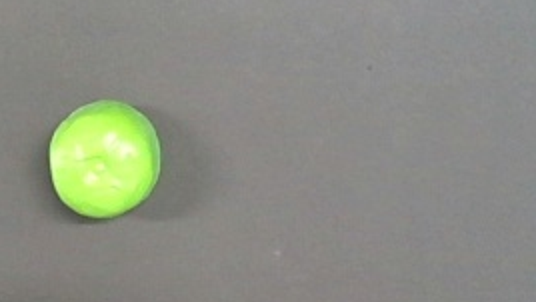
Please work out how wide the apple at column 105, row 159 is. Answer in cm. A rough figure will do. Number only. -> 7
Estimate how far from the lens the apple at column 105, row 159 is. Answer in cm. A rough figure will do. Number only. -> 49
